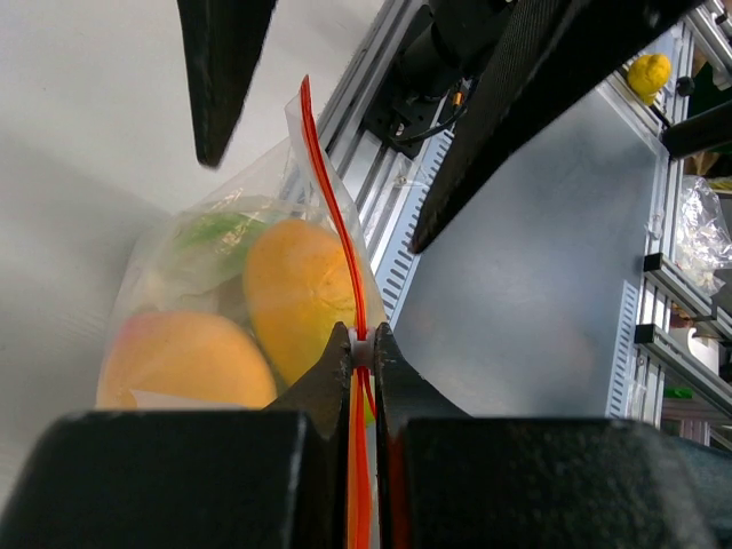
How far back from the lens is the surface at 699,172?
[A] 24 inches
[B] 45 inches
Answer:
[B]
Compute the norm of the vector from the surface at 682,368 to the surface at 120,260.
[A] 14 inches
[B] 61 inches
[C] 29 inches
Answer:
[C]
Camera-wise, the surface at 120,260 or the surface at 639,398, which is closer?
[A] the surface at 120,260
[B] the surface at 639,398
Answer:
[A]
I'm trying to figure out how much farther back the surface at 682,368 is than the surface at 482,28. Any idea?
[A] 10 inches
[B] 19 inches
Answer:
[A]
